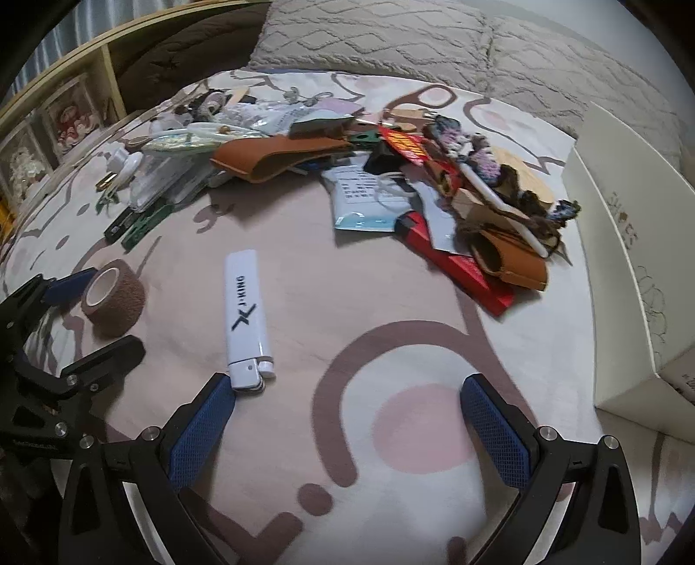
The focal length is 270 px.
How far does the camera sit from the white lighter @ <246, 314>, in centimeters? 11.9 cm from the camera.
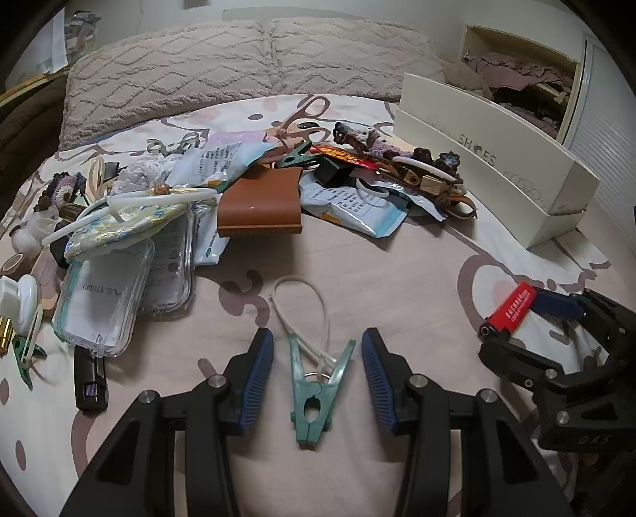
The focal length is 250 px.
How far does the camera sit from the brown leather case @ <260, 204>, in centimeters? 12.2 cm from the camera.
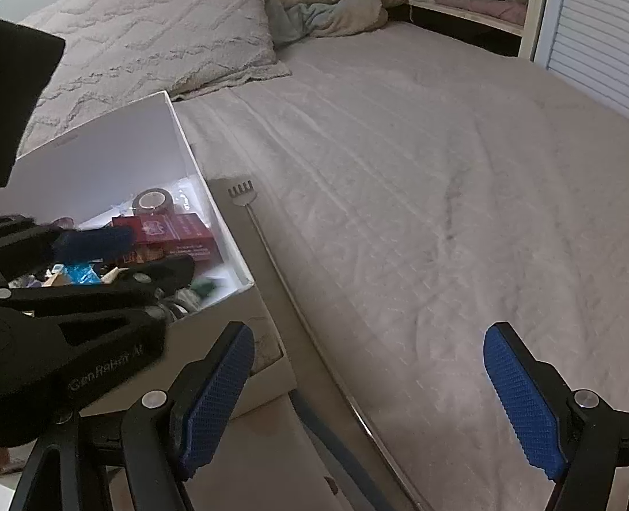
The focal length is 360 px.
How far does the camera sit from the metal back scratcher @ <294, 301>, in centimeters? 29.3 cm from the camera.
